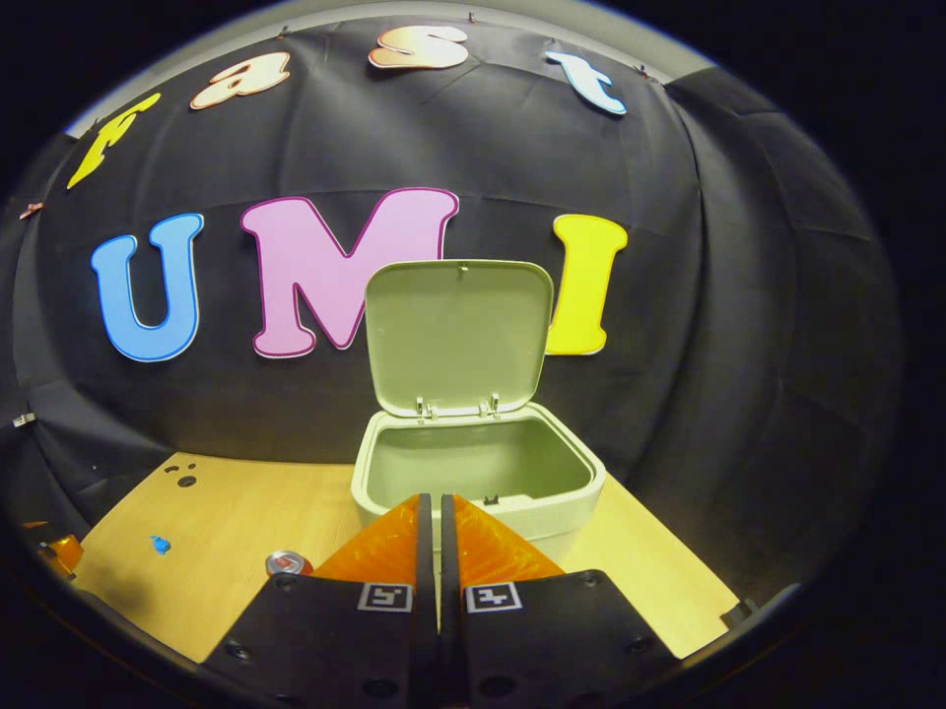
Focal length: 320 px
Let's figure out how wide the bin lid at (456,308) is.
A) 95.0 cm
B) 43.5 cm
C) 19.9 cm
C
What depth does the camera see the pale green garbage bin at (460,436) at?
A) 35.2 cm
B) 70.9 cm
A
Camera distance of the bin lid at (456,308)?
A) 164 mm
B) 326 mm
B
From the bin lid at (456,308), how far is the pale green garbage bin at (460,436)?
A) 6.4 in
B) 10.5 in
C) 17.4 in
A
